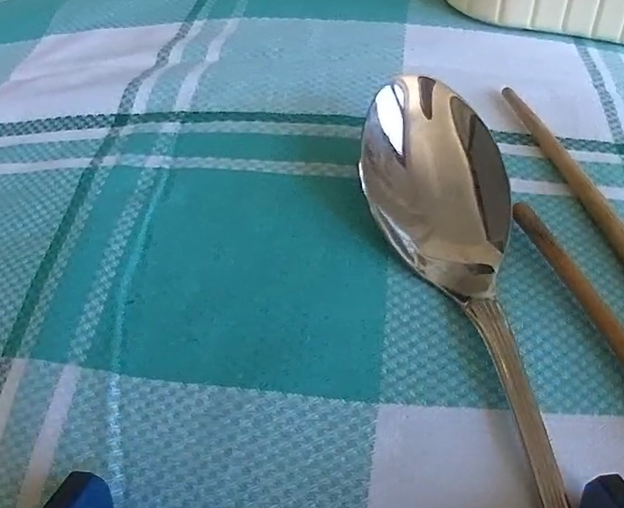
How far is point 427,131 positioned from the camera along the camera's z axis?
0.467ft

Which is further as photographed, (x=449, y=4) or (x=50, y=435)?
(x=449, y=4)

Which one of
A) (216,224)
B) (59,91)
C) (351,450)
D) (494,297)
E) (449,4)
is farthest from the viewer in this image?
(449,4)

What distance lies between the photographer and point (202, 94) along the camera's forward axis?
194 millimetres

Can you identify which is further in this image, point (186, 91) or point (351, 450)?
point (186, 91)

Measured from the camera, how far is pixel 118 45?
0.741ft

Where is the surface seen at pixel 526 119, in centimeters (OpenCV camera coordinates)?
(7.1, -4.7, 17.4)

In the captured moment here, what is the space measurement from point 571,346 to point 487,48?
0.450 ft

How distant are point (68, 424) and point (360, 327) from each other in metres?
0.074

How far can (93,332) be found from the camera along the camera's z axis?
13.4cm

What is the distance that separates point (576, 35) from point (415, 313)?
17.2 cm

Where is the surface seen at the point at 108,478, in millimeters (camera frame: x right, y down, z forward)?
(-46, 48, 110)

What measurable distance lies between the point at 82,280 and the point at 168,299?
27 mm

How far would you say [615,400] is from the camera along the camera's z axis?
114mm

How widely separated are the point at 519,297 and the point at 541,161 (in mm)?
56

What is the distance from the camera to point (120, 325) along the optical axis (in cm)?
13.5

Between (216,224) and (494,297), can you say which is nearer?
(494,297)

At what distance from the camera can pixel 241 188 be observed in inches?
6.40

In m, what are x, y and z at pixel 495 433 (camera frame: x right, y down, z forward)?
(0.040, 0.038, 0.112)

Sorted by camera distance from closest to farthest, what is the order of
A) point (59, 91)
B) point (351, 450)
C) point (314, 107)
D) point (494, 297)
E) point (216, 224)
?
point (351, 450) → point (494, 297) → point (216, 224) → point (314, 107) → point (59, 91)

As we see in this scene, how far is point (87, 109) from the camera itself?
7.70 inches

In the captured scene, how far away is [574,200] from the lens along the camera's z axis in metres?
0.154

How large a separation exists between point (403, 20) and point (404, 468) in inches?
7.40
